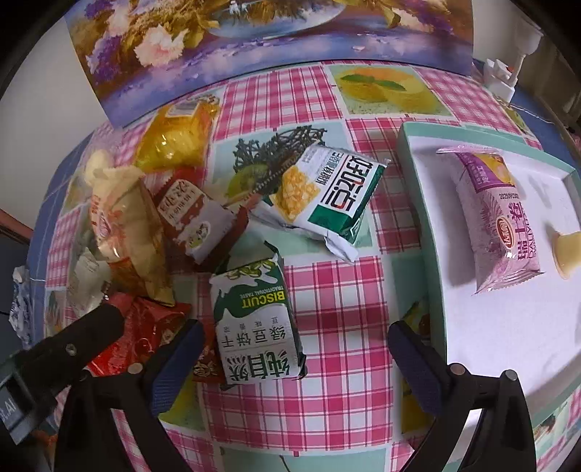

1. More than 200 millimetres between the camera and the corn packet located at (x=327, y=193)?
no
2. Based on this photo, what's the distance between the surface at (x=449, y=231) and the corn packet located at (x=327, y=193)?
88 millimetres
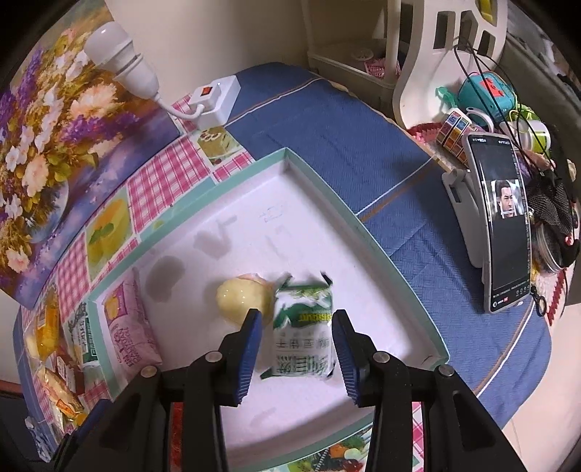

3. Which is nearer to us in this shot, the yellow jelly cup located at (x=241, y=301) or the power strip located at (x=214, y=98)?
the yellow jelly cup
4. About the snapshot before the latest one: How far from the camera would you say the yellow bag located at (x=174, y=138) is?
128 millimetres
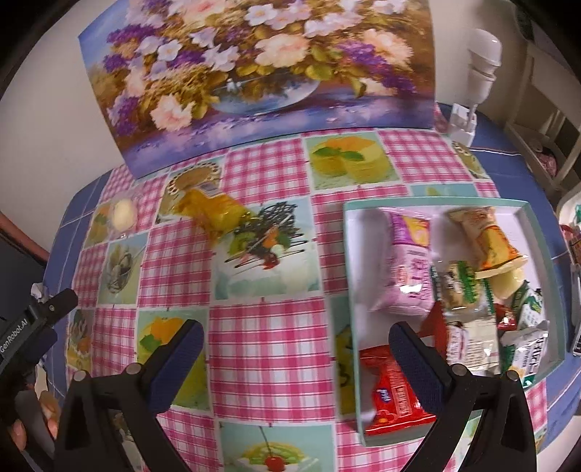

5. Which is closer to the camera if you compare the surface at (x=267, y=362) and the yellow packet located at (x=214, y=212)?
the surface at (x=267, y=362)
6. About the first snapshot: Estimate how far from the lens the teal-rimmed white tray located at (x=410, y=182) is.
123 millimetres
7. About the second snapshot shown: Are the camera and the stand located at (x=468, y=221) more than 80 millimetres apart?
yes
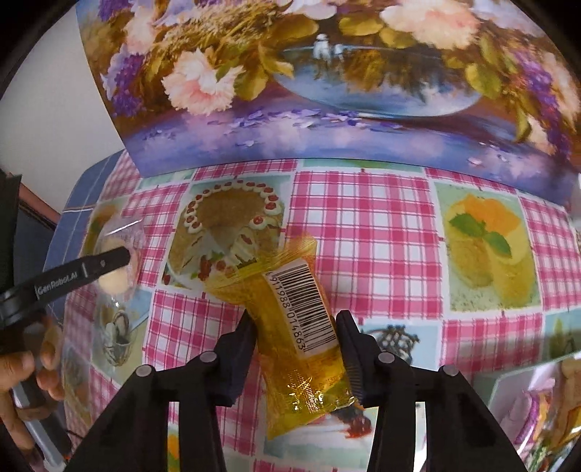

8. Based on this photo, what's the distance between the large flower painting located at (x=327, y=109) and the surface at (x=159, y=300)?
226 millimetres
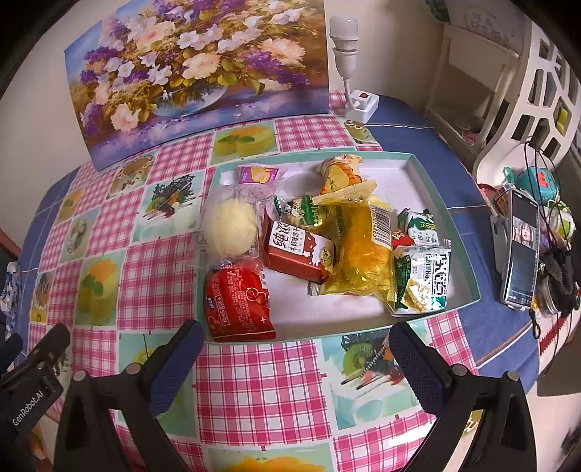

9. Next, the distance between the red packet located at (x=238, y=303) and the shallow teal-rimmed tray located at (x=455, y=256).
250 millimetres
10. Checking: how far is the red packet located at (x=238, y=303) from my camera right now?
182 millimetres
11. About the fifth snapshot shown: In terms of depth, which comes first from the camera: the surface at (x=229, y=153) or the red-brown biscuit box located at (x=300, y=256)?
the red-brown biscuit box located at (x=300, y=256)
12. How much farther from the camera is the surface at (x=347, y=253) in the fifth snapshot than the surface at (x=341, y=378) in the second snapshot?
28 millimetres
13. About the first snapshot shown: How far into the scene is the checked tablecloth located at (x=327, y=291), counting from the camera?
130 millimetres
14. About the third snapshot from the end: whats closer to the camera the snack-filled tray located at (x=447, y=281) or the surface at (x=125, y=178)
the snack-filled tray located at (x=447, y=281)
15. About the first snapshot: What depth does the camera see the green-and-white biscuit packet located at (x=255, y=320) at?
106 millimetres
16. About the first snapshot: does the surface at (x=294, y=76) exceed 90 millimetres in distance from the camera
yes
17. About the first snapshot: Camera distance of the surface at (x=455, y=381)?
54 millimetres
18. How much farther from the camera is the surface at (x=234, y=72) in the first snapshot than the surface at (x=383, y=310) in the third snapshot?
37 millimetres
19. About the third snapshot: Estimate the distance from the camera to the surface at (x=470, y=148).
266 millimetres
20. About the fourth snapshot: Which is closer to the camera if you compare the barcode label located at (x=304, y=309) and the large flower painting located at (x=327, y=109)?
the barcode label
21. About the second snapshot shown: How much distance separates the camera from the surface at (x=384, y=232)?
189 millimetres
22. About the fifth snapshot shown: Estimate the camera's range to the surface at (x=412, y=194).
279 millimetres
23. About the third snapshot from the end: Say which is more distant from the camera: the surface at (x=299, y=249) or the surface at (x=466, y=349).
the surface at (x=299, y=249)
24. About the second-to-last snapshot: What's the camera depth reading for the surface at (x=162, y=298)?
180 millimetres
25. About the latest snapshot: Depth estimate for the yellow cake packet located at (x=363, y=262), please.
173 millimetres
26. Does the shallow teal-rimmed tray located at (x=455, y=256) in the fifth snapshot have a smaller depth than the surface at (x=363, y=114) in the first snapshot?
no
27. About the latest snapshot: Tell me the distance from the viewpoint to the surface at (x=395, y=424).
147 millimetres
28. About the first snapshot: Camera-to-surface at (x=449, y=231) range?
122 millimetres
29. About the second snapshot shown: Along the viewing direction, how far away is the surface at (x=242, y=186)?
209 millimetres
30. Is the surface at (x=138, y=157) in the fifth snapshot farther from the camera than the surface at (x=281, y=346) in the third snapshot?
yes
